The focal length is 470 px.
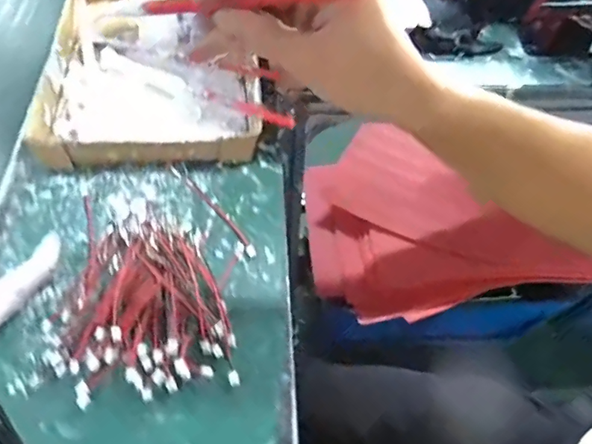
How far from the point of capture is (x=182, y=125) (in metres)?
0.543

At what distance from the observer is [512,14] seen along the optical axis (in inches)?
26.02

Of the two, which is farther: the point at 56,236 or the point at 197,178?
the point at 197,178

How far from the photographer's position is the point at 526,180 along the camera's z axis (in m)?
0.328

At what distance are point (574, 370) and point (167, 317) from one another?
765 mm

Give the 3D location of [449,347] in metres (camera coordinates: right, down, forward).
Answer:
(0.289, 0.237, 0.882)

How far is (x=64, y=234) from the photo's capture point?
43.7 centimetres

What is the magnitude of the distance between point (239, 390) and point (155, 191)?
0.224 metres

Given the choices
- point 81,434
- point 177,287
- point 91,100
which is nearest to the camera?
point 81,434

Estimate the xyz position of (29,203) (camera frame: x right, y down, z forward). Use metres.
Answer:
(-0.264, -0.018, 0.458)

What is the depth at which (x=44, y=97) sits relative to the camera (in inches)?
20.30

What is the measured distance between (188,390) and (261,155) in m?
0.263

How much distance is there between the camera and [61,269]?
0.417 metres

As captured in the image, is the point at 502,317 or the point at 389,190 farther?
the point at 389,190

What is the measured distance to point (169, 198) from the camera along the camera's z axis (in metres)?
0.475

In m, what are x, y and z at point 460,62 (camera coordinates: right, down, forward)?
(0.211, -0.204, 0.622)

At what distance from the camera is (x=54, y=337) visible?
15.03 inches

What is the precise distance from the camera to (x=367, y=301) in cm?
97.1

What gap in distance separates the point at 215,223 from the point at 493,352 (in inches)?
25.81

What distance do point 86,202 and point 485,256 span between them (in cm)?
73.0

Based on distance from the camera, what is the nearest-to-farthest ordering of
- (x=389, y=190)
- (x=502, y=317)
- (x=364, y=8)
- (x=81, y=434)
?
(x=364, y=8) → (x=81, y=434) → (x=502, y=317) → (x=389, y=190)

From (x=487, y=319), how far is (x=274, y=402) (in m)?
0.661

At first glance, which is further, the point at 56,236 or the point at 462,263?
the point at 462,263
